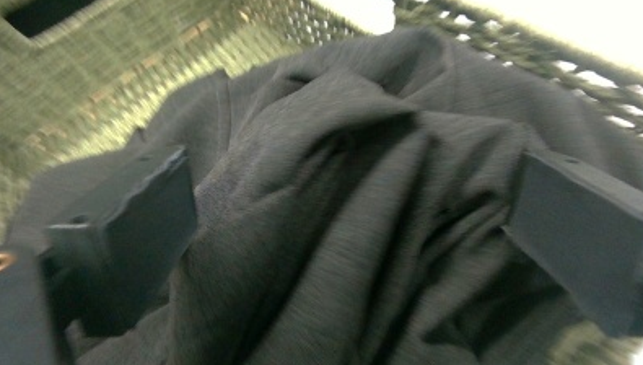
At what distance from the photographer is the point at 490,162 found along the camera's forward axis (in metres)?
0.12

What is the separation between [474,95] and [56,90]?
0.31 meters

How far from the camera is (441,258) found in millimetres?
133

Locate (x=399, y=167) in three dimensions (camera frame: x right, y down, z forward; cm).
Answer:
(2.7, -0.5, 12.2)

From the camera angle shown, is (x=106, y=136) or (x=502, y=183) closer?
(x=502, y=183)

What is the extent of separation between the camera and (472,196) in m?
0.12

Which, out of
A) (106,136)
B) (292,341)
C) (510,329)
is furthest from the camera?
(106,136)

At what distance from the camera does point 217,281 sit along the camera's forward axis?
10.1 cm

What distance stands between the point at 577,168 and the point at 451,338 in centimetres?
7.5

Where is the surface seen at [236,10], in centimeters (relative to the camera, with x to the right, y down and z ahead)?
(-8.4, -17.1, 34.9)

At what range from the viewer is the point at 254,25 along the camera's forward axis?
13.47 inches

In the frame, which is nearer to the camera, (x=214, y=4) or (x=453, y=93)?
(x=453, y=93)

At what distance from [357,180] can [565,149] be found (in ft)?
0.32

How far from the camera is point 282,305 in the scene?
11.2cm

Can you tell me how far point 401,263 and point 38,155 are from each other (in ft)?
1.04

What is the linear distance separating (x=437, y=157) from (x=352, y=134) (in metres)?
0.03

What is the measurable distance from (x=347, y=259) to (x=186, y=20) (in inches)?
12.11

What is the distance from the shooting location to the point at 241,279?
0.333ft

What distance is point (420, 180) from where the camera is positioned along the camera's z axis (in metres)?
0.13

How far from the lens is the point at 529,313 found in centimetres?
13.9

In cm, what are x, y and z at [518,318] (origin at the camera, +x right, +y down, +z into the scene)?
(7.9, 5.5, 14.0)

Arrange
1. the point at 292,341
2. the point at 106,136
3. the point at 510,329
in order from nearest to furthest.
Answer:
the point at 292,341 < the point at 510,329 < the point at 106,136

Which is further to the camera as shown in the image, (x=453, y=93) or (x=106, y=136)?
(x=106, y=136)
